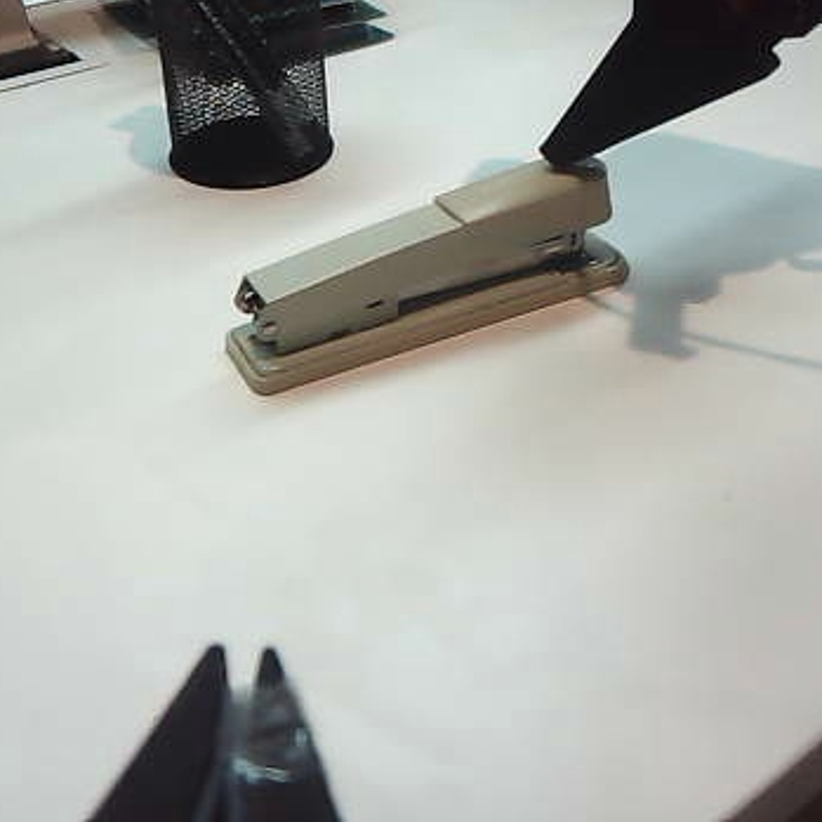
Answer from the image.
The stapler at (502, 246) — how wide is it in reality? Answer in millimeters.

47 mm.

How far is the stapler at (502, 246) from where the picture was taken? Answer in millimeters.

397 mm.

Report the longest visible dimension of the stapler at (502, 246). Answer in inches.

6.0 in.

